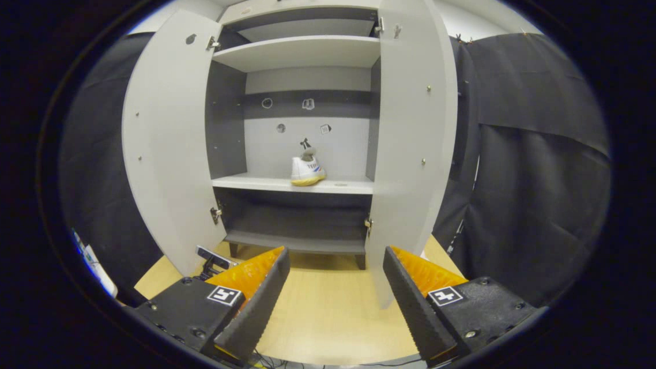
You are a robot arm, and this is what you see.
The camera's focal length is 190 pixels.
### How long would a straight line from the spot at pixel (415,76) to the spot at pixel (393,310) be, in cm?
About 60.5 centimeters.

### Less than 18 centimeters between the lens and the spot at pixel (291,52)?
No.

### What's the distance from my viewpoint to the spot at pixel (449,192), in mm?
About 977 millimeters.

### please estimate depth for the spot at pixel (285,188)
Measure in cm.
About 47.8 centimeters.

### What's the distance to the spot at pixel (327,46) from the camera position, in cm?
About 38.0 centimeters.

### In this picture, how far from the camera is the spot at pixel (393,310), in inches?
About 14.7 inches.

